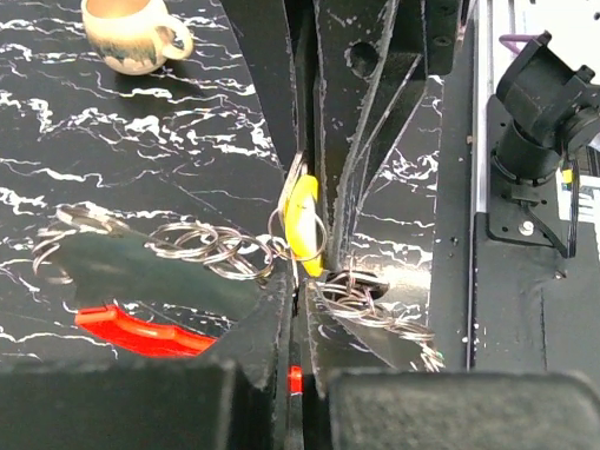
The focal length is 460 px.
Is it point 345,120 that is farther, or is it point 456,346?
point 456,346

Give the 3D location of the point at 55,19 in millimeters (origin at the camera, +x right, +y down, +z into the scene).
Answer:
(-356, -300, 672)

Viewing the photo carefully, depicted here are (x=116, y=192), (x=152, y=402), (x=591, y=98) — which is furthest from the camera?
(x=116, y=192)

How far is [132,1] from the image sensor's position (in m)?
0.575

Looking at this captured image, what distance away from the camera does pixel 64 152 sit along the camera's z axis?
1.776 ft

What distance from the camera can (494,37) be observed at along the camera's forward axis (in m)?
0.613

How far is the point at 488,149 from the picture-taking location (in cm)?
51.0

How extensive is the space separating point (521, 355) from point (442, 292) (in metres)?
0.088

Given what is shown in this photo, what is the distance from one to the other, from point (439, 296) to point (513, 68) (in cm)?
21.7

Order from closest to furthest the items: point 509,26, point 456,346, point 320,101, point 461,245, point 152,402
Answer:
1. point 152,402
2. point 320,101
3. point 456,346
4. point 461,245
5. point 509,26

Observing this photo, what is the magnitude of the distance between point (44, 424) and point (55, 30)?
0.769m

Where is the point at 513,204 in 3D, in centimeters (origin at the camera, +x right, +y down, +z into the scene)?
(22.0, -2.1, 47.0)

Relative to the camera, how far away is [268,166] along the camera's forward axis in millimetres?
518

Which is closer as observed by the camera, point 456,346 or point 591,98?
point 591,98

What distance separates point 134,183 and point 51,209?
3.64 inches

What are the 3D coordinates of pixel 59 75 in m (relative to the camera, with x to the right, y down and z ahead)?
(-0.319, -0.198, 0.610)

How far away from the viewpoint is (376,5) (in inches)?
4.01

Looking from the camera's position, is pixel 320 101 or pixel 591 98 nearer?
pixel 320 101

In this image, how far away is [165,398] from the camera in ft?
0.104

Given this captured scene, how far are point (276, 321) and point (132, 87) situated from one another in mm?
571

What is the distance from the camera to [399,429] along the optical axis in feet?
0.100

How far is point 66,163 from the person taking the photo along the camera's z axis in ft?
1.748

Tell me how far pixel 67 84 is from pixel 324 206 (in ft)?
1.893
